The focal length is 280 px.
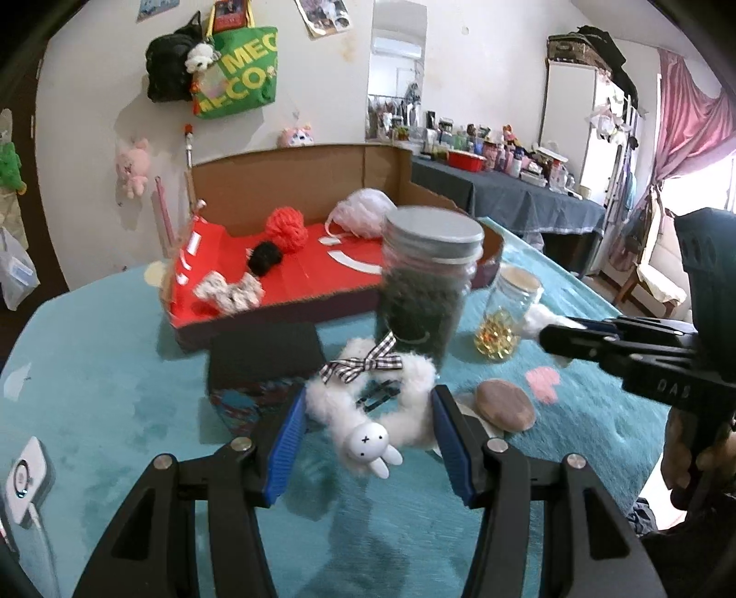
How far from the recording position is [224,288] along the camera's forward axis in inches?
9.58

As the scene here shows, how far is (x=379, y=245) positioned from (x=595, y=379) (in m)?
0.33

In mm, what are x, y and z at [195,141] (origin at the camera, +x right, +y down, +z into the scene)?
(-736, -754, 851)

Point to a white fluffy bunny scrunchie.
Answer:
[368, 405]

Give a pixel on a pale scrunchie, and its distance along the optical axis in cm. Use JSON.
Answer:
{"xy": [228, 292], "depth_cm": 25.4}

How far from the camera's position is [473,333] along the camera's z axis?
266mm

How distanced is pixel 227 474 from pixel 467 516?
0.14m

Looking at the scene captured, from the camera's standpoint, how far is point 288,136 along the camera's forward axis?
3.181ft

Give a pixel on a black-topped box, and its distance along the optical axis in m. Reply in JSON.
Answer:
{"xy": [265, 354], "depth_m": 0.145}

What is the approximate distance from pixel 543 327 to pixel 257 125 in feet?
4.23

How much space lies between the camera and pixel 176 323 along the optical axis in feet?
0.64

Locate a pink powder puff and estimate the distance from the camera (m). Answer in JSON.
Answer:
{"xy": [505, 405], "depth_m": 0.184}

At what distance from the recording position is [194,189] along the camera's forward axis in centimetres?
33.3

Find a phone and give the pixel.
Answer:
(23, 479)

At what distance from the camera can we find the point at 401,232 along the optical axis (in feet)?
0.45

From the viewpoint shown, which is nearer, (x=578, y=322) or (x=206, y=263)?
(x=578, y=322)

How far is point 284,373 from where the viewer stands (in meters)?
0.14

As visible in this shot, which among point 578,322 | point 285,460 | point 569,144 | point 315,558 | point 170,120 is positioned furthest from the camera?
point 569,144

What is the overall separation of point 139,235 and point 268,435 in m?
1.45

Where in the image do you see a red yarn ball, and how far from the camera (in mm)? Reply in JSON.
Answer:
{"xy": [288, 228], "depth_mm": 347}

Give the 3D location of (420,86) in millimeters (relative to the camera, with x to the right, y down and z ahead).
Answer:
(260, -1167, 1043)

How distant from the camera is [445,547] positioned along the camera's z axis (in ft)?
0.39

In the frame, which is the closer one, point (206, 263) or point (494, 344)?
point (494, 344)
